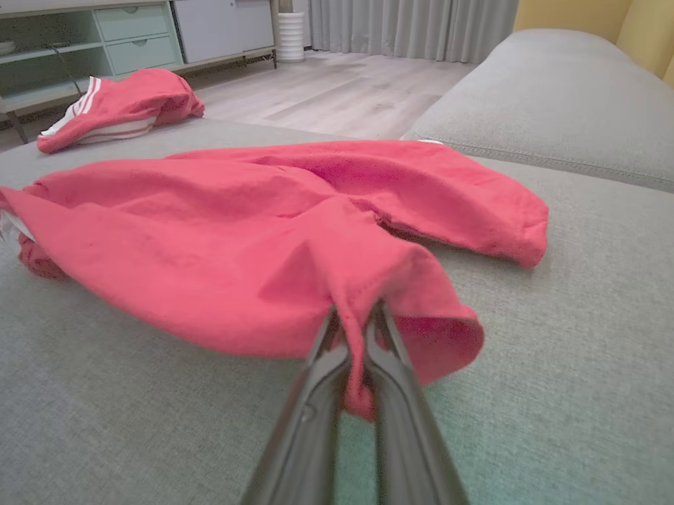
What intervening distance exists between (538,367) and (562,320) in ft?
0.117

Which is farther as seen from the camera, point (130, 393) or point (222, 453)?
point (130, 393)

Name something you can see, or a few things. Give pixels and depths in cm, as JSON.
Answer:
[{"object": "garment", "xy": [241, 224], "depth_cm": 19.4}, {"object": "low cabinet", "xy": [81, 49], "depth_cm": 175.0}]

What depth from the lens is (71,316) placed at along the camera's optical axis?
197 mm

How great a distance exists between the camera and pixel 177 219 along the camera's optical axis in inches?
7.73

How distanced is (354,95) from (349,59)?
4.576 ft

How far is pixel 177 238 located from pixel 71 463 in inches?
4.27

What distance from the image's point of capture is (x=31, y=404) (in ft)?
0.525

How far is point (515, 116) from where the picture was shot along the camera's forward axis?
1.823 feet

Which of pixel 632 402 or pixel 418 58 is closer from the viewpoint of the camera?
pixel 632 402

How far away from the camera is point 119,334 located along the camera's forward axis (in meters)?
0.184

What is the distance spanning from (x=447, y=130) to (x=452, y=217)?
1.330ft

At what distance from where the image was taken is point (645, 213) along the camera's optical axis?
0.259 m

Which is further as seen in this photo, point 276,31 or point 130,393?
point 276,31

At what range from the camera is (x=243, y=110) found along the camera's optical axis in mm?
1954

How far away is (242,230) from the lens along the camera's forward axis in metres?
0.189

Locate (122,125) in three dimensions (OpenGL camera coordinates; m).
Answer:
(-0.248, 0.146, -0.419)

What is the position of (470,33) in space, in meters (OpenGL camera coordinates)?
(1.202, 1.970, -3.161)
